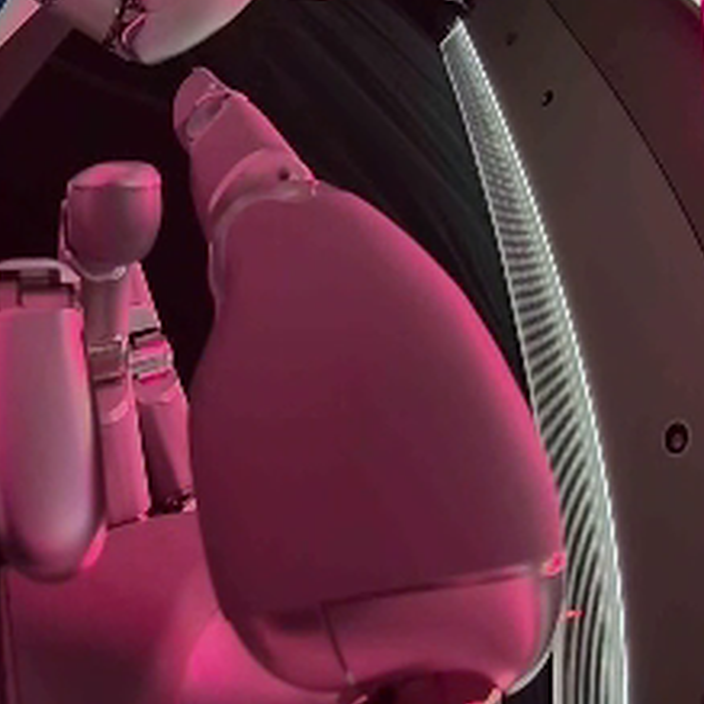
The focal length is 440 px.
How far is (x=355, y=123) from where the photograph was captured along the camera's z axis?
4.614 feet

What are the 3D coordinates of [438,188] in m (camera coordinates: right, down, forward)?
(0.382, -0.535, 1.790)

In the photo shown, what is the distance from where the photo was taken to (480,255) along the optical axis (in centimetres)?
191.5

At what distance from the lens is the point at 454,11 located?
2.63m

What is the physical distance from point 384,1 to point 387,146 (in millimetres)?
1237

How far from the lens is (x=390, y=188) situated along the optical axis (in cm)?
144.7

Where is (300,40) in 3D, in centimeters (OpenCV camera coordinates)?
(-13.9, -84.9, 131.7)

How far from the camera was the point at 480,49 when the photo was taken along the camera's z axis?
2.50 meters

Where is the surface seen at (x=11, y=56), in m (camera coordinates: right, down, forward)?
(-0.284, -0.201, 0.250)

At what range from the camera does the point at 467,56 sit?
8.350ft

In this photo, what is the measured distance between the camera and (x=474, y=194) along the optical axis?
84.10 inches

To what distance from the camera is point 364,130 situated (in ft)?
4.72

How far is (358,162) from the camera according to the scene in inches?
52.60
